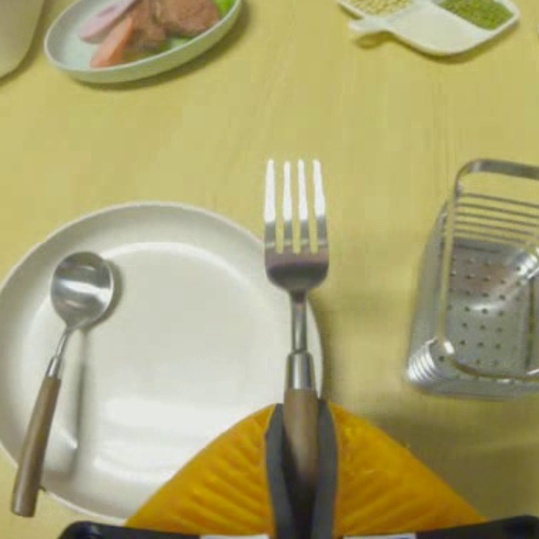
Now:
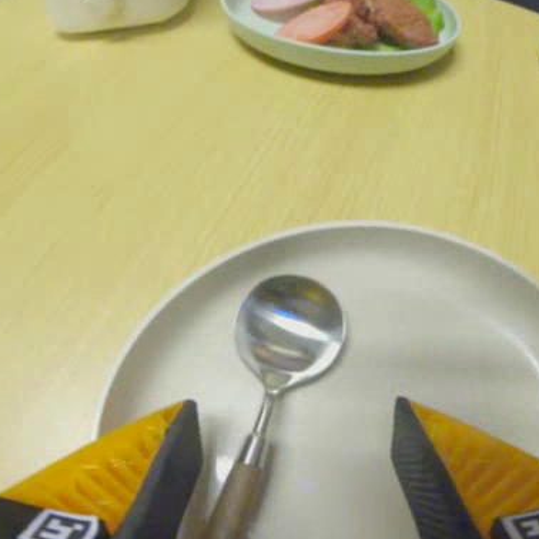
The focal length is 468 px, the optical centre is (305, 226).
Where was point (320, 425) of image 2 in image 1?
[112, 350]
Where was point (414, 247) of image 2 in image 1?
[156, 216]
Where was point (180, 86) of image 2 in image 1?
[27, 123]
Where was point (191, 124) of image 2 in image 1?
[34, 154]
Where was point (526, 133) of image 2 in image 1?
[299, 85]
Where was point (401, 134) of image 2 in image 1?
[181, 119]
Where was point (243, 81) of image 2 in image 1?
[72, 107]
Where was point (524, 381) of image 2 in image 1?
[254, 303]
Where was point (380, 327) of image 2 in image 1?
[144, 277]
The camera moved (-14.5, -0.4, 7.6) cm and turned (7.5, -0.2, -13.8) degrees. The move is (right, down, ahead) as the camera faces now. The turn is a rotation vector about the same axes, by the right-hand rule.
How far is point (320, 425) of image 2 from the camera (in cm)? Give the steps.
Match in image 1: (112, 350)
Lens distortion: too large to triangulate
Depth by eye ≈ 17.5 cm
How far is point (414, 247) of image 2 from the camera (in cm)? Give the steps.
Match in image 1: (156, 216)
Lens distortion: too large to triangulate
Depth by eye ≈ 21.4 cm
